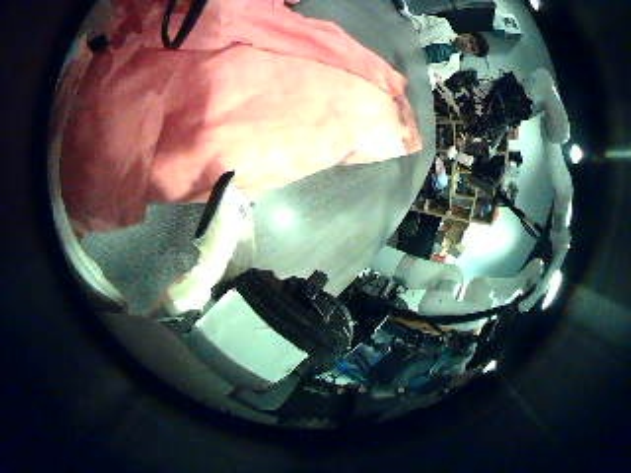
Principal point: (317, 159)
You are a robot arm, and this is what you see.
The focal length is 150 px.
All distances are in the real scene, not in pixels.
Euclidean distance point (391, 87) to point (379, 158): 15.4 cm.
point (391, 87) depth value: 26.4 cm.
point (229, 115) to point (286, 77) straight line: 6.4 cm.
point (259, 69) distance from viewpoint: 10.8 cm.
